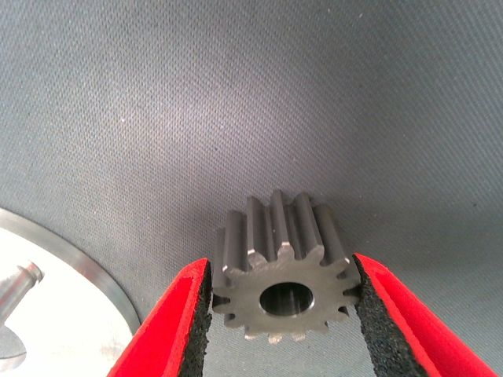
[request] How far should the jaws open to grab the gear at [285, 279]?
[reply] 3.8 centimetres
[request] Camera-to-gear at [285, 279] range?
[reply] 7.9 centimetres
